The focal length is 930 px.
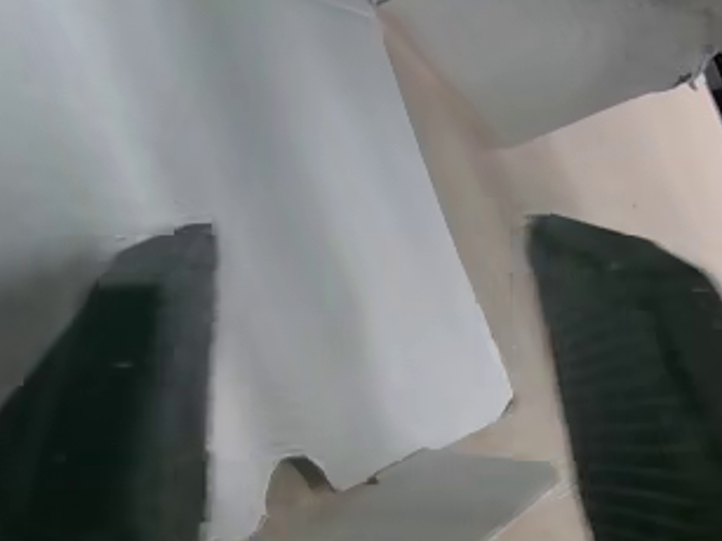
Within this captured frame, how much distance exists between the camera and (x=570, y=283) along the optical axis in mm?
84

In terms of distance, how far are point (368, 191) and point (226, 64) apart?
0.127 feet

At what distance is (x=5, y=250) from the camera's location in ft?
0.288

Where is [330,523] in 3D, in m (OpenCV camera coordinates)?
(-0.004, 0.032, 0.119)

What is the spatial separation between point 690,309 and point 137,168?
0.065m

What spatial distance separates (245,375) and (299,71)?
0.060 meters

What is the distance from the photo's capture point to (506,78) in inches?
8.40

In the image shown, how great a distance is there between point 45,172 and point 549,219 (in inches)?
2.11

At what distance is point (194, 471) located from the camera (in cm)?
7.5

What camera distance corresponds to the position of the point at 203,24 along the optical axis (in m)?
0.130

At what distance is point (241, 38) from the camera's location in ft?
0.451

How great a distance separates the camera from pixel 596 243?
85mm

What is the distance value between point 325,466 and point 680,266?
2.40 inches

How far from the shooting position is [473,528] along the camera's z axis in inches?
4.53

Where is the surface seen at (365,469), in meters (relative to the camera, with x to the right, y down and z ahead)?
(0.001, 0.028, 0.134)

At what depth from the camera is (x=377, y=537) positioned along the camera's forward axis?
0.374 ft

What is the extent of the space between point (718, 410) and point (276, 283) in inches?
2.83

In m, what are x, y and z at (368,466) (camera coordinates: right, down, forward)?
(0.001, 0.028, 0.134)
